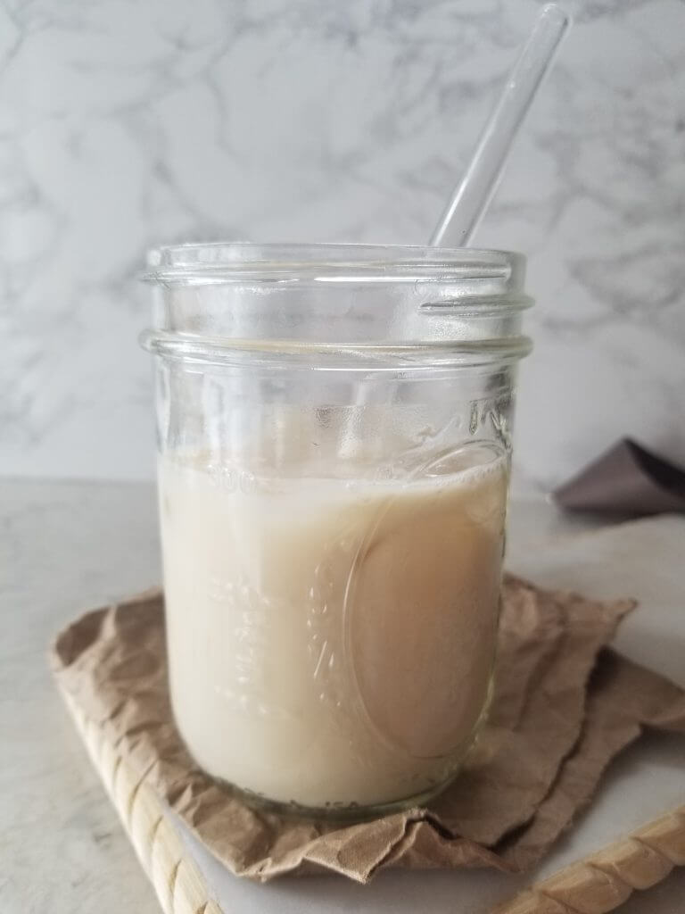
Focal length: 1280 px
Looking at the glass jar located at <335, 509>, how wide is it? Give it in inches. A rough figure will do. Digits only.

3

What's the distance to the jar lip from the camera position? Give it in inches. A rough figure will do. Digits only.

10

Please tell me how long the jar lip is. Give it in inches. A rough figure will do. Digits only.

3

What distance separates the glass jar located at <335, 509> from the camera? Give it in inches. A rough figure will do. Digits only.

11

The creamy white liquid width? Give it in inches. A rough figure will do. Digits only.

3

